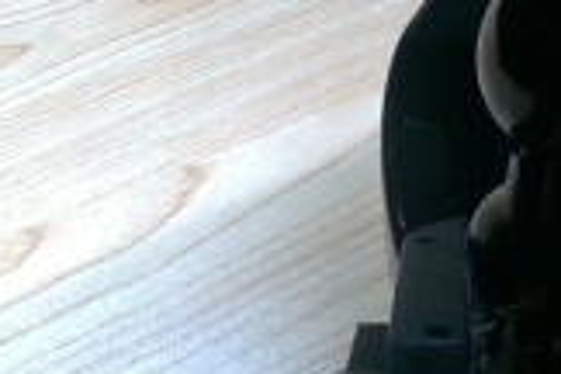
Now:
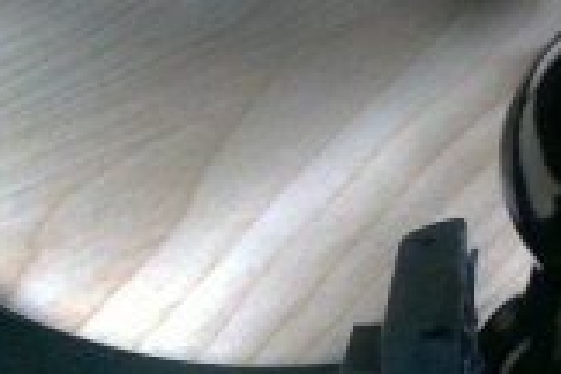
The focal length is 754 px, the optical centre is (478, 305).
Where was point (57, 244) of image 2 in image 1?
out of view
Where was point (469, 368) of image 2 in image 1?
on the gripper
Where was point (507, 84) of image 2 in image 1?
out of view
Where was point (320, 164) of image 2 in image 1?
out of view
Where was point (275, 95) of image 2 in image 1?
out of view
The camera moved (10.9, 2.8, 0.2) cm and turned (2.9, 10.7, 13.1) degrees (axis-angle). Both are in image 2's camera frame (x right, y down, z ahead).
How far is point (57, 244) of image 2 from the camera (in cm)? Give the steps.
In image 1: out of view, so can't triangulate
Depth ≈ 14.1 cm
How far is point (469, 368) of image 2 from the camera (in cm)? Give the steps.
In image 1: it moves with the camera, so can't triangulate
Depth ≈ 8.5 cm
